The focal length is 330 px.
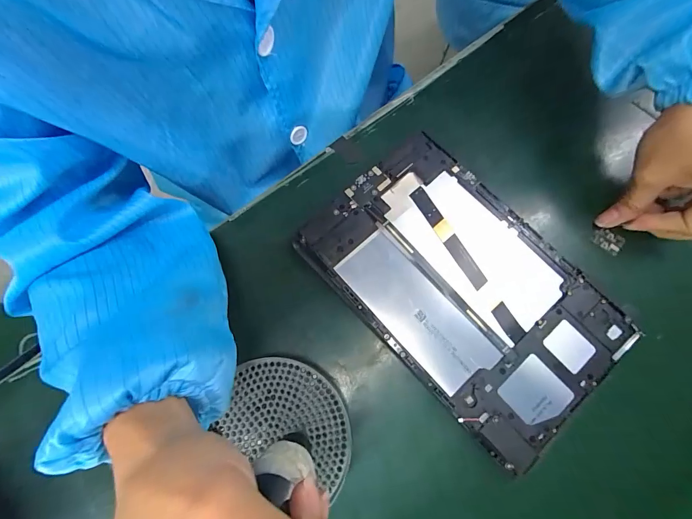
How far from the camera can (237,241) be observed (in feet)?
0.966

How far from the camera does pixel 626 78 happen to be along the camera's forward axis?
0.814 ft

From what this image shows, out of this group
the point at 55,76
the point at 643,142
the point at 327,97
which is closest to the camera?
the point at 55,76

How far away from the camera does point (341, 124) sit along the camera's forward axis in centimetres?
33.4

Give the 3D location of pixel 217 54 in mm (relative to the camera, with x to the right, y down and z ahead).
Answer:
(-88, -140, 227)

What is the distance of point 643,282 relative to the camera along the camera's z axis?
0.265 m

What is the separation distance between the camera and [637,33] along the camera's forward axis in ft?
0.767

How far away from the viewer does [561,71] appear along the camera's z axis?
346 mm

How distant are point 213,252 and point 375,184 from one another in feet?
0.471

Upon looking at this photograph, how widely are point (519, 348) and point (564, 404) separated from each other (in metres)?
0.047

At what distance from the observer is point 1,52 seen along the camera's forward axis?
0.177 meters

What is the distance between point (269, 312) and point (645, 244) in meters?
0.319

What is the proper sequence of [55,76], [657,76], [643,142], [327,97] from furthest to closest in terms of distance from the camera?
[327,97]
[643,142]
[657,76]
[55,76]

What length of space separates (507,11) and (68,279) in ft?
2.342

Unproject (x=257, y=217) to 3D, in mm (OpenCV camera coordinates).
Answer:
(-80, -38, 301)

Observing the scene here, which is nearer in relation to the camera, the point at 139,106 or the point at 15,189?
the point at 15,189

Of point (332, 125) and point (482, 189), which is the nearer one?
point (482, 189)

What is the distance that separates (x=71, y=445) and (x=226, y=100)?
25.8 centimetres

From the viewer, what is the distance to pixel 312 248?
0.271 metres

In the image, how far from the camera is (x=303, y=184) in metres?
0.300

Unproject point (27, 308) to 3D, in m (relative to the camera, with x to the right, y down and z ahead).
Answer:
(-0.228, 0.035, 0.239)

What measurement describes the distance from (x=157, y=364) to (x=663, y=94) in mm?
363
